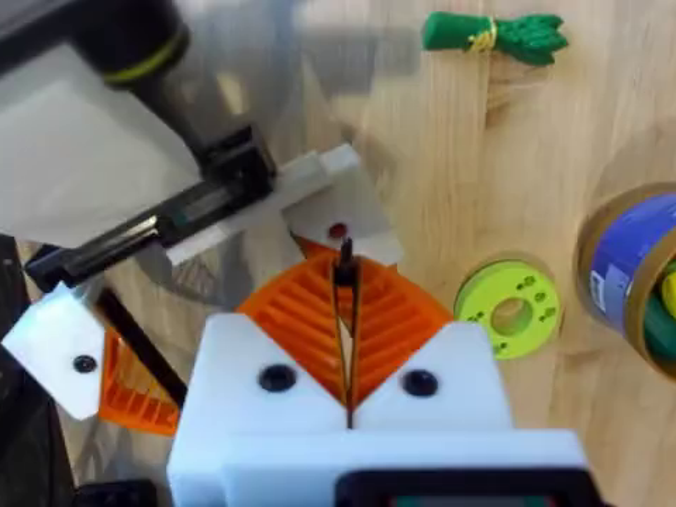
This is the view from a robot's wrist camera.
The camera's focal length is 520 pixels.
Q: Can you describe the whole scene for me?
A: The view looks down on a light wooden surface, with a gripper's white and orange ribbed fingers in the foreground. A green bundle tied with a yellow band, a lime green disc with a hole in the middle, and a round container with a blue label lie to the right. On the left there is blurry black and white equipment with more orange ribbed parts.
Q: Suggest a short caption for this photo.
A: Gripper above a wooden tabletop with colorful objects
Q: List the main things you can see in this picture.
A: Orange and white gripper fingers, green bundle, lime green disc, round container, wooden surface
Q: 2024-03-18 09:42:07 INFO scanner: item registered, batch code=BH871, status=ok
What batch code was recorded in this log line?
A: BH871
Q: Quick check: how far is point (462, 378) from the point seen at (628, 278)?
A: 11.1 inches
